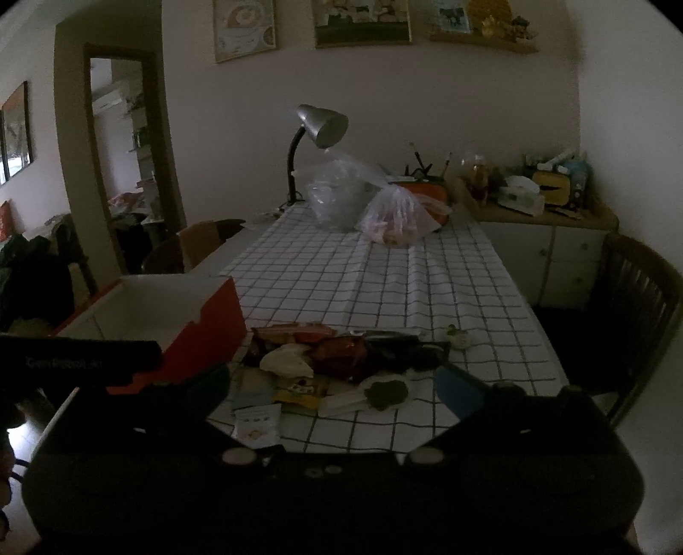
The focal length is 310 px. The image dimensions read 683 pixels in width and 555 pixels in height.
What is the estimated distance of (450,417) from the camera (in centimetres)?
34.0

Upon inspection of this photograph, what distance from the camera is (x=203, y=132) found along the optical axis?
1232 mm

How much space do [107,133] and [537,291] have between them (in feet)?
15.887

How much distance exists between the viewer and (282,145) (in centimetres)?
122.0

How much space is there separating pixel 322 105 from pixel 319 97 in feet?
0.120

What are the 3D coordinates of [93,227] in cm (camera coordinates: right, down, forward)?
(-172.6, -44.6, 176.6)

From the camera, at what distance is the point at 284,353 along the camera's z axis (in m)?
0.399

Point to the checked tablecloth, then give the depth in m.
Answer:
(384, 290), 0.620 m

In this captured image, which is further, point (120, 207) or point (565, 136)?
point (120, 207)

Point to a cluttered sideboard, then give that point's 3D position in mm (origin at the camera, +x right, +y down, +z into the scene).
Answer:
(547,214), at (763, -271, 935)

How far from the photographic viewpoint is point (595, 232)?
84.2 centimetres

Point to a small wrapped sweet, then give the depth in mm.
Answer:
(459, 337), 448 mm

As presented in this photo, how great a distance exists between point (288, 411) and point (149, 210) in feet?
11.576

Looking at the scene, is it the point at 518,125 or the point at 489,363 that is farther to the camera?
the point at 518,125

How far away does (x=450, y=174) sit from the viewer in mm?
1143

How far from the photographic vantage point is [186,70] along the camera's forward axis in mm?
1092

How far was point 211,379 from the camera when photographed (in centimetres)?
10.9

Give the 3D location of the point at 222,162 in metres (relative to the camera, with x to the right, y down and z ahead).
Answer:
(-0.508, -0.572, 1.293)

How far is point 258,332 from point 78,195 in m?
2.142

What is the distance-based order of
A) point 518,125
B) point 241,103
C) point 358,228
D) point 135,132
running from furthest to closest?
1. point 135,132
2. point 241,103
3. point 518,125
4. point 358,228
